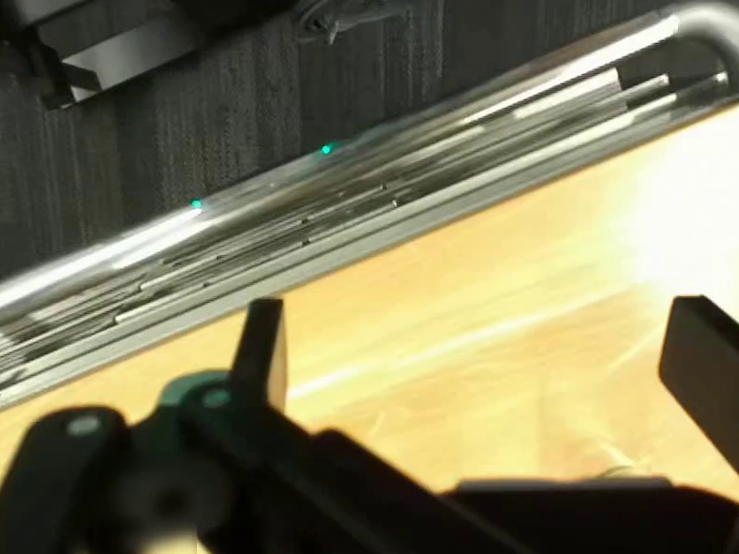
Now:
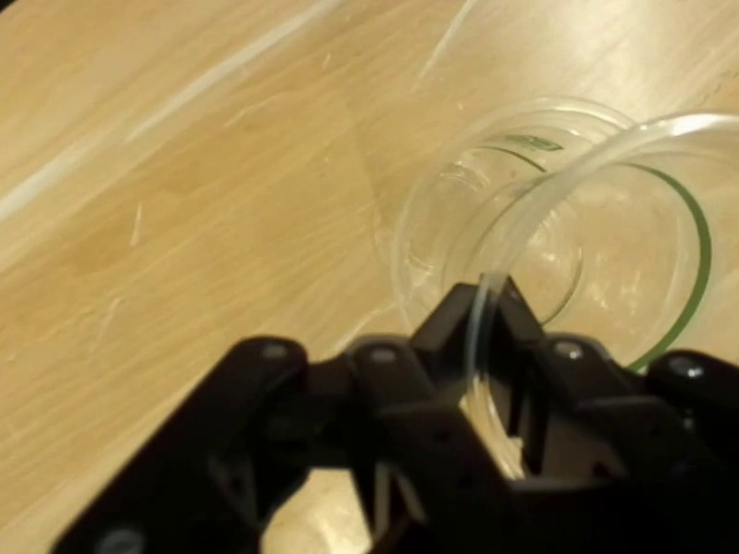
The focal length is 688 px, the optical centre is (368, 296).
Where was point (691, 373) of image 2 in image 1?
on the gripper
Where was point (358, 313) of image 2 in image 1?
hidden
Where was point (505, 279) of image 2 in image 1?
moved
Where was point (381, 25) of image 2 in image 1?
[590, 332]
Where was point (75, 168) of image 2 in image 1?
[348, 378]
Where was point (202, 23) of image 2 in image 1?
[466, 303]
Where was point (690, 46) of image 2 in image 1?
out of view
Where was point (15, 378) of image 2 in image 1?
hidden
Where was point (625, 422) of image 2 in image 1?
on the gripper
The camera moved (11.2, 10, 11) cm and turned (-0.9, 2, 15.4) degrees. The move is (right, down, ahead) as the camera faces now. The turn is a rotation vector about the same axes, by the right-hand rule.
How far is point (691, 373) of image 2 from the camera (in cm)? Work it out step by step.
Match in image 1: it moves with the camera, so can't triangulate
Estimated depth: about 11.9 cm
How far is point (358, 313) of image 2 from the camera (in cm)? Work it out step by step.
Match in image 1: hidden, so can't triangulate
Estimated depth: about 32.7 cm
